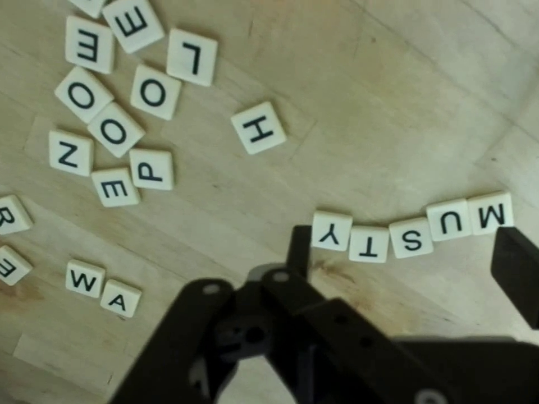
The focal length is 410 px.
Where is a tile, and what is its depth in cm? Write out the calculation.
Position in the image: (256, 122)
Endpoints: (249, 108), (268, 148)
Apparent size = sqrt((268 - 249)^2 + (148 - 108)^2) = 44 px
Physical size: about 1.9 cm
Distance from the camera = focal length * physical size / apparent size = 410 * 1.9 / 44 = 17.7 cm
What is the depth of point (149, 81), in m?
0.174
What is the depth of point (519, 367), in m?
0.087
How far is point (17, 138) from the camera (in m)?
0.195
